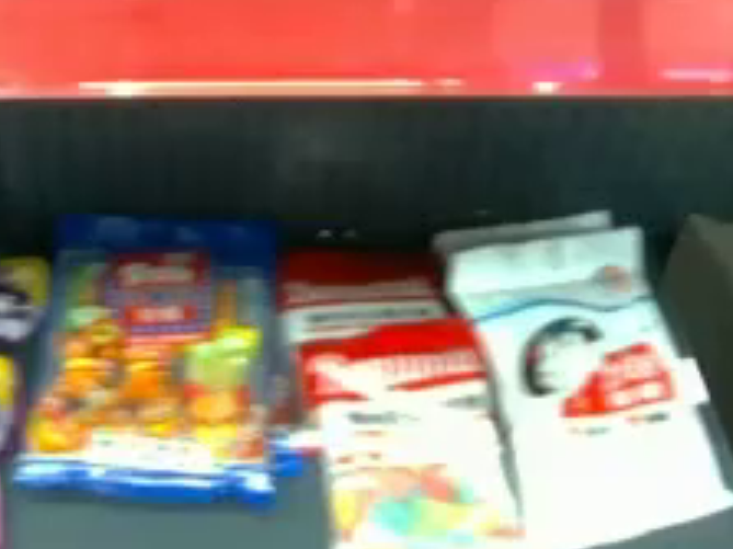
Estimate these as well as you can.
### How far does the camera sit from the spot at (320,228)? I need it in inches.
The camera is 33.4 inches from the spot at (320,228).

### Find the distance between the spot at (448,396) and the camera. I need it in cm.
Roughly 70.4 centimetres from the viewpoint.

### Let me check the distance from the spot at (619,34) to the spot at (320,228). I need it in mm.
They're about 486 millimetres apart.

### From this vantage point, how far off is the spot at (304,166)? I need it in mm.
I'd say 803 millimetres.

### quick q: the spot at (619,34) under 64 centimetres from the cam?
Yep

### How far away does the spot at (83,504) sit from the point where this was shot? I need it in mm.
Its depth is about 649 millimetres.

